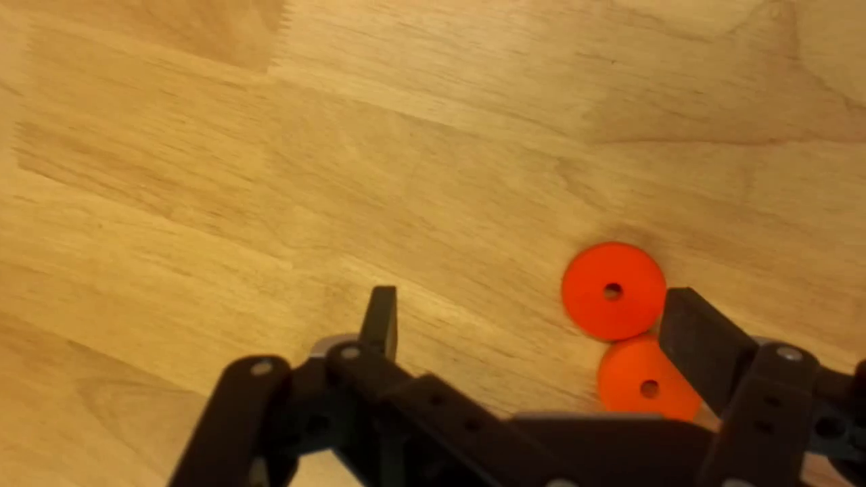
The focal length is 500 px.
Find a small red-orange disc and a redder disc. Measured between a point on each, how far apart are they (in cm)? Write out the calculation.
Small red-orange disc: at (645, 386), depth ≈ 18.7 cm
Redder disc: at (614, 288), depth ≈ 19.0 cm
Gap in the image plane ≈ 3.8 cm
Depth gap = 19.0 - 18.7 = 0.3 cm
Straight-line distance = √(gap in the image plane² + depth gap²) = √(3.8² + 0.3²) = 3.8 cm
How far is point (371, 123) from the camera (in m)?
0.207
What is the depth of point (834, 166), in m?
0.173
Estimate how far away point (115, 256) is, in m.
0.241
